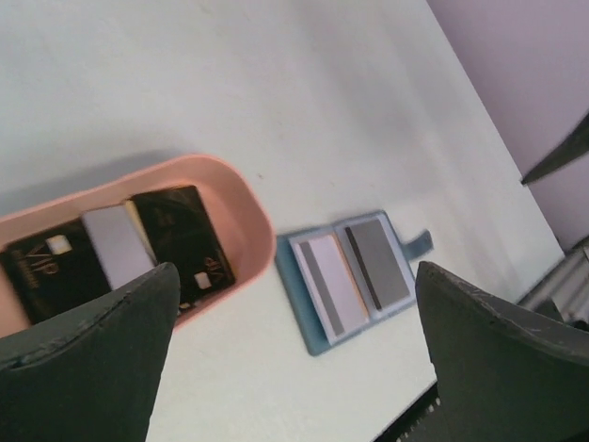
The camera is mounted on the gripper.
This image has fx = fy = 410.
If you stood in front of the camera, facing it, which way, left or right, would you turn your head to look straight at the blue card holder at pixel (417, 246)? Left
Counting pixel columns from the left edge, does the blue card holder at pixel (417, 246) come before the middle column? No
